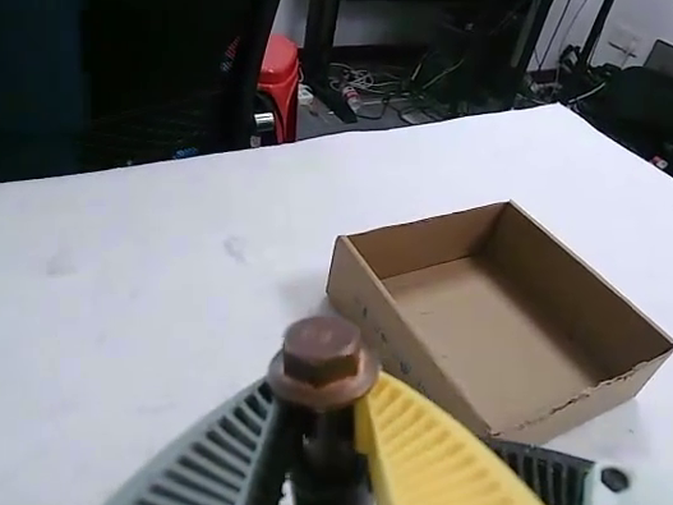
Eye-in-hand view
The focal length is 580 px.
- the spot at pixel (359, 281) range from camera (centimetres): 35.3
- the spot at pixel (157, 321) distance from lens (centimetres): 35.9
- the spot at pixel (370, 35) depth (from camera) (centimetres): 285.7
